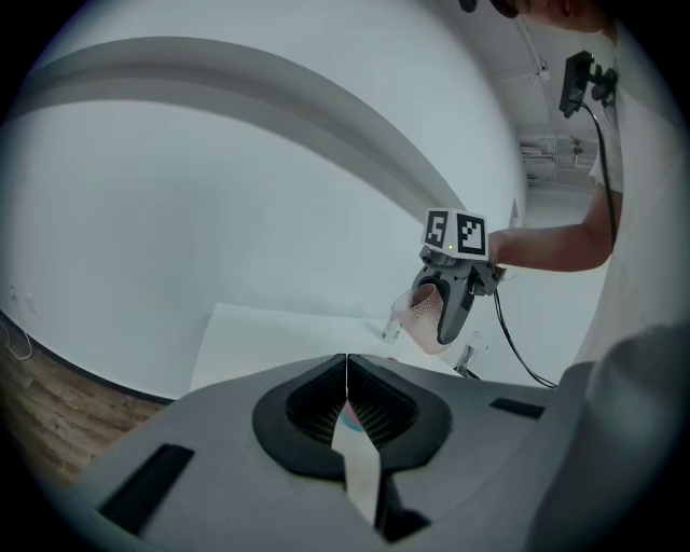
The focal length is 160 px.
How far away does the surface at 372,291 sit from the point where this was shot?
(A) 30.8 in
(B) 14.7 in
(A)
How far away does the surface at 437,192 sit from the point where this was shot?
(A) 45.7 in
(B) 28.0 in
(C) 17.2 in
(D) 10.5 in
(B)
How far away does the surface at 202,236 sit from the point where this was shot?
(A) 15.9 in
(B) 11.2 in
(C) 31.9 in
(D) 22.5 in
(A)
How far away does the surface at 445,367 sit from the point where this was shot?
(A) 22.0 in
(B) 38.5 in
(A)
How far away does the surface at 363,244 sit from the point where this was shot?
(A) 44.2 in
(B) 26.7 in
(B)
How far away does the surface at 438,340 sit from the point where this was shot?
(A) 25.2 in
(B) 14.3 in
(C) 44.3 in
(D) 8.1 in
(D)
